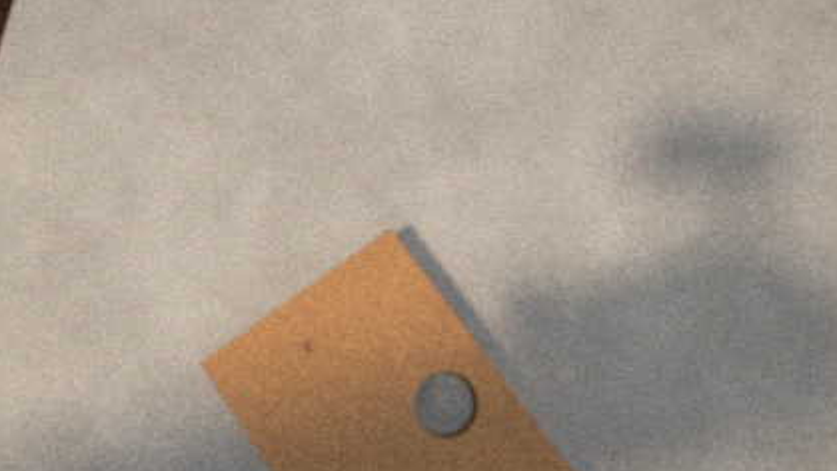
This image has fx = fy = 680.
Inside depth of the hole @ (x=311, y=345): 0.004 meters
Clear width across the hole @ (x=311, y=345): 0.007 meters
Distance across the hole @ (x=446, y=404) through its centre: 0.029 meters
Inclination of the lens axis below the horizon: 77°
